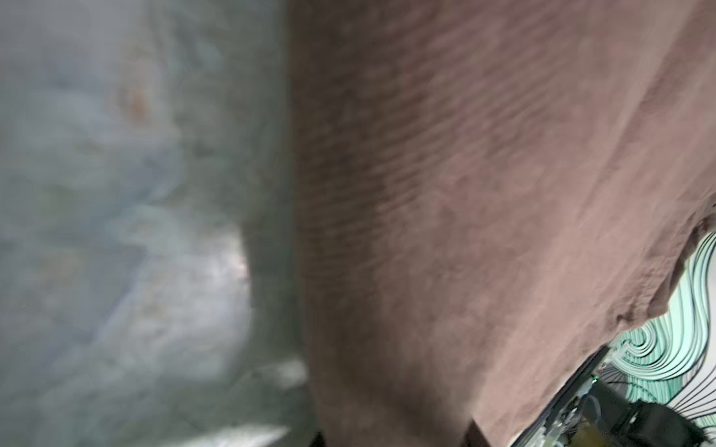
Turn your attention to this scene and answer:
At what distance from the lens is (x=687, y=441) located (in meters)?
0.372

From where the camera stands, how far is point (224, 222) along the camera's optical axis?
0.051 metres

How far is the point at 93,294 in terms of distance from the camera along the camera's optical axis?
0.046m

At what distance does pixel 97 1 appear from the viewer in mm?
35

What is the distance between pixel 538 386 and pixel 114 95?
0.236 m

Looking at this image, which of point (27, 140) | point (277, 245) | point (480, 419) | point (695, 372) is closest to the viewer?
point (27, 140)

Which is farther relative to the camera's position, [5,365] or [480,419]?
[480,419]

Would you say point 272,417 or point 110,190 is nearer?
point 110,190

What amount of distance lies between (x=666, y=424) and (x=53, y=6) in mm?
629

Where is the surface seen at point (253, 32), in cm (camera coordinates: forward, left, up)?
(4.3, 1.2, 2.2)

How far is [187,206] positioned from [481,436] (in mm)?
79

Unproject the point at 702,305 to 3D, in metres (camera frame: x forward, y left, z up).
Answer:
(0.563, -0.673, -0.149)

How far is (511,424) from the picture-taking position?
0.193m

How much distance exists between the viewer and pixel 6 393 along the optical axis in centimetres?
4.5

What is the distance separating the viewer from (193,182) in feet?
0.152

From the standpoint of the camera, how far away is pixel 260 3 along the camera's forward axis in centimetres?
4.2

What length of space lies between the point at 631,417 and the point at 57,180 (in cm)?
62.7

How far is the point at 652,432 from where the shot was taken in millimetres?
385

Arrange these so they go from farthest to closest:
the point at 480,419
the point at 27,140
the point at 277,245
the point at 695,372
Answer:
the point at 695,372 > the point at 480,419 > the point at 277,245 > the point at 27,140

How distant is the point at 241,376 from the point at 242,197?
0.114 ft

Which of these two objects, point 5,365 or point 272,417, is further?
point 272,417

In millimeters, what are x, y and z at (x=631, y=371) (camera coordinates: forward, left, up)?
(683, -631, -319)
